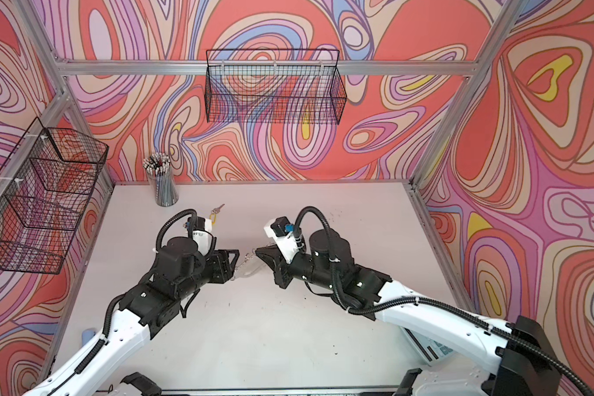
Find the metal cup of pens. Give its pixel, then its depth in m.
(158, 166), 1.036 m
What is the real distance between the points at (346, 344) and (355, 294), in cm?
35.9
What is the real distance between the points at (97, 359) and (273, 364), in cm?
49.8
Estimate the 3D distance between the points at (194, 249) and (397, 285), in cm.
36.3
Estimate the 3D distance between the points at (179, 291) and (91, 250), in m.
0.629
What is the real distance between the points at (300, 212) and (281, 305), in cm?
44.3
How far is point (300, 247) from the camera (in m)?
0.651
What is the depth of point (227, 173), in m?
1.260
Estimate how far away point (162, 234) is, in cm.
55.0
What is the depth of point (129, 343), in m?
0.494
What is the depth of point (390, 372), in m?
0.822
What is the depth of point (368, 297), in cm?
55.3
